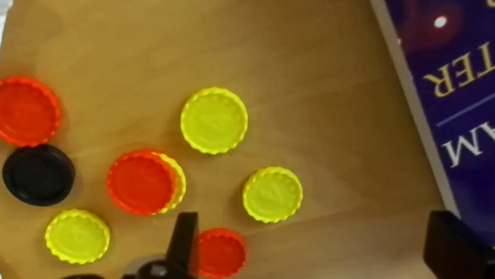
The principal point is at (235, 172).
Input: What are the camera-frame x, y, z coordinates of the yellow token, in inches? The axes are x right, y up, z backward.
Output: (-1.1, -0.2, -8.2)
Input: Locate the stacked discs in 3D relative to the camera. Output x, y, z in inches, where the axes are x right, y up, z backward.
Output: (-1.8, -0.2, -7.9)
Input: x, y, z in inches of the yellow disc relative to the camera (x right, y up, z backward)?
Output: (-0.4, 1.0, -7.9)
